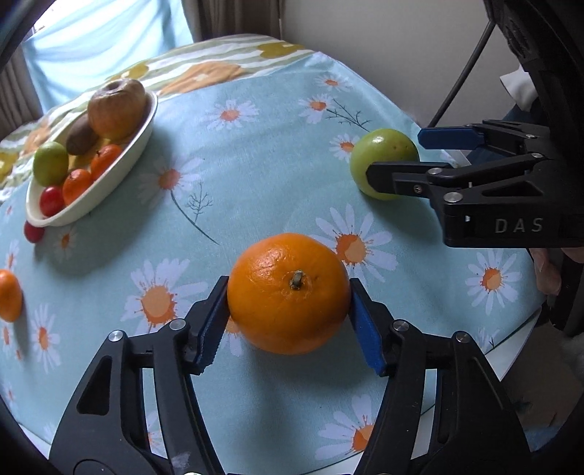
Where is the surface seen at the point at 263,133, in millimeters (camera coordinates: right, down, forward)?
(-26, -85, 201)

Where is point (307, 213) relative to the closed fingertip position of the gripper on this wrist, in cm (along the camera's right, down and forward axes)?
(1.2, -4.2, 3.0)

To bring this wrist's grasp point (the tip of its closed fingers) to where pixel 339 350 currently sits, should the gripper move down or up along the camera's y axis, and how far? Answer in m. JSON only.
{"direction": "down", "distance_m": 0.040}

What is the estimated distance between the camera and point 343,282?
96 millimetres

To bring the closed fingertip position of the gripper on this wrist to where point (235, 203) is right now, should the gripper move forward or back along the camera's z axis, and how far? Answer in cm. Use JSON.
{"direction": "forward", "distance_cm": 3.1}

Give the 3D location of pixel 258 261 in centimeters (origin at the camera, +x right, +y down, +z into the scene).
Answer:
(-1.4, 1.7, 9.6)

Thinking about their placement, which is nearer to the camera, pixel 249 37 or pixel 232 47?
pixel 232 47

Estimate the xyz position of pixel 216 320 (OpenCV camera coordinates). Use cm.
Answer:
(-3.1, 4.1, 8.4)

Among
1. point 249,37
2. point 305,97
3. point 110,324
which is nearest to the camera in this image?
point 110,324

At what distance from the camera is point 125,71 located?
0.656 m

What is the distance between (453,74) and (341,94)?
0.512 m

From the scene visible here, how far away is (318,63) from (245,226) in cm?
30.5

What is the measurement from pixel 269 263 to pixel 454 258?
153mm

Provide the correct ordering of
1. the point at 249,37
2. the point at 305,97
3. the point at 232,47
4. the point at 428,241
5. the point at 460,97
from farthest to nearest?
the point at 249,37
the point at 232,47
the point at 460,97
the point at 305,97
the point at 428,241

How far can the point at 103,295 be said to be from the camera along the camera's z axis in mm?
118

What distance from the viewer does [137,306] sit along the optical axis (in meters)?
0.118

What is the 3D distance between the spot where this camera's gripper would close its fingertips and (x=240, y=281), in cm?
4.4

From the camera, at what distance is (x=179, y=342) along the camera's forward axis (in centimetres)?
6.5

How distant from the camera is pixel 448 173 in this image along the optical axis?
0.253 ft

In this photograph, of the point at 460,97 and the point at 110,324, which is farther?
the point at 460,97

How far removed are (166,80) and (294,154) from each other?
78.1cm

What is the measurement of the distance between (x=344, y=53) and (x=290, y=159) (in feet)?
2.990

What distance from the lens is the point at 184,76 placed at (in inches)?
24.01

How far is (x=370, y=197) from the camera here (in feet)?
0.559

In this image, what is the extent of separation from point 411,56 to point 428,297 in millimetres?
760

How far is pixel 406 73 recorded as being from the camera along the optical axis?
563 millimetres

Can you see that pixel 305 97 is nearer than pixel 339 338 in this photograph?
No
